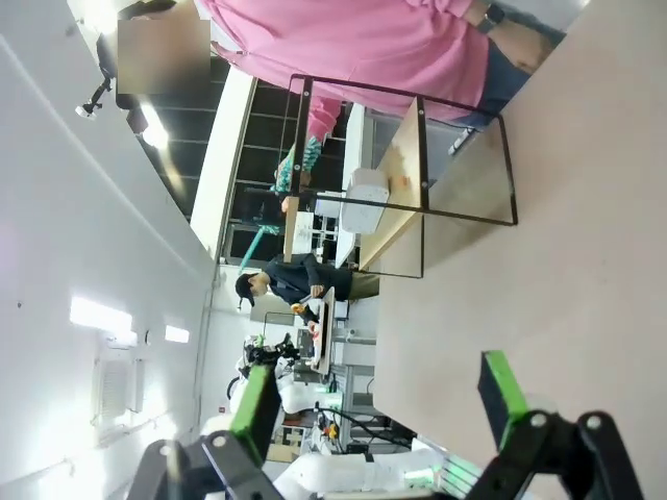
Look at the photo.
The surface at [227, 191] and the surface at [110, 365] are 3.09m apart.
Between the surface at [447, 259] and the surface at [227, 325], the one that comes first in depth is the surface at [447, 259].
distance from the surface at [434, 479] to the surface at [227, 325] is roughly 4.53m
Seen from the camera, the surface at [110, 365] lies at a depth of 2.64m.
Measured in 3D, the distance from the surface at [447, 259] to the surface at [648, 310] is 0.49m.
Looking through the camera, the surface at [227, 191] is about 5.12m away.
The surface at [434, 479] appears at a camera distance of 0.86m.
